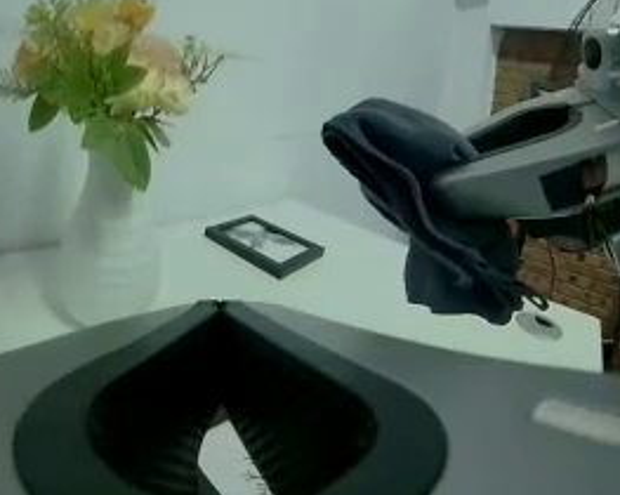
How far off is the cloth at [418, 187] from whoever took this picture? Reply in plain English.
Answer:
About 18.6 centimeters from the camera.
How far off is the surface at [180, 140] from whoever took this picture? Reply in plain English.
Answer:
About 50.8 centimeters from the camera.
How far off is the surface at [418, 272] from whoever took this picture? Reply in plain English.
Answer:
About 21.2 centimeters from the camera.
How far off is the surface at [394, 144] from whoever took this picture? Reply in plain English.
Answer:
About 18.4 centimeters from the camera.
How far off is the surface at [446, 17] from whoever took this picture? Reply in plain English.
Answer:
About 129.8 centimeters from the camera.
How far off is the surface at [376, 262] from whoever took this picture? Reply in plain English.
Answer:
About 58.7 centimeters from the camera.
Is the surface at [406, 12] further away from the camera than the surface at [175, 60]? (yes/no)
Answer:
yes
